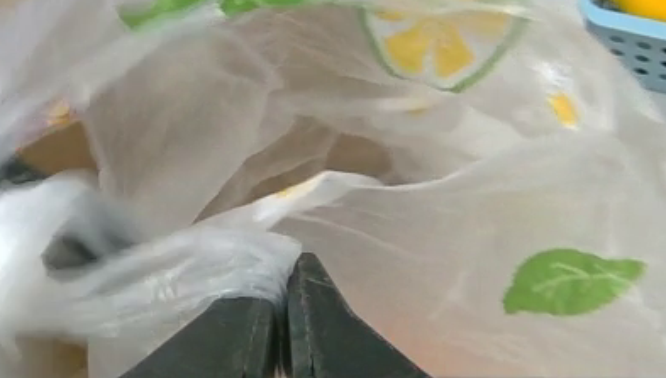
From the camera, how far is pixel (11, 207)? Report lengths in cm. No need to be exact.
14 cm.
Which is the closer of the two, pixel (222, 302) or pixel (83, 246)?
Pixel (222, 302).
Find the depth of pixel (355, 339). Report lengths in cm. No need to be exact.
10 cm.
Give an estimate of the distance between pixel (355, 339) and pixel (11, 207). Report lengths in cm. No need to be exact.
8 cm.
